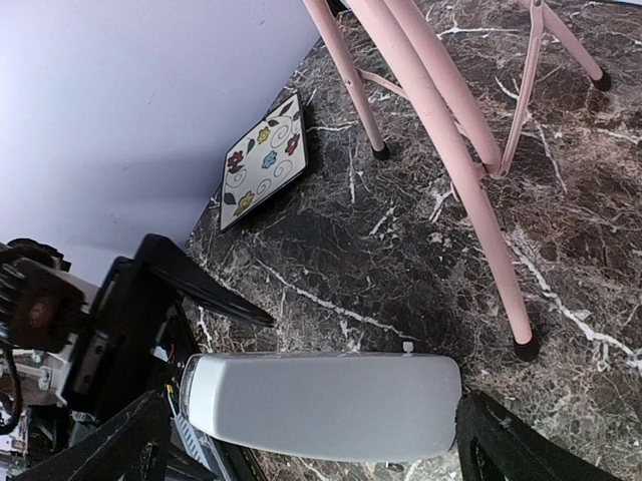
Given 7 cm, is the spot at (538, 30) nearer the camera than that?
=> no
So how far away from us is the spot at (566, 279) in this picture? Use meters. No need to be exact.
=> The spot at (566, 279) sits about 0.22 m away.
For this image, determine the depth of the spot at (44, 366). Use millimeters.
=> 1008 mm or so.
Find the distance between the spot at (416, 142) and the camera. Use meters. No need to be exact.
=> It's roughly 0.37 m from the lens.
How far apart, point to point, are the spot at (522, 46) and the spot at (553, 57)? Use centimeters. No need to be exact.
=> It's about 5 cm.
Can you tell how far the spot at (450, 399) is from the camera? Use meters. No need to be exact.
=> The camera is 0.22 m from the spot at (450, 399).
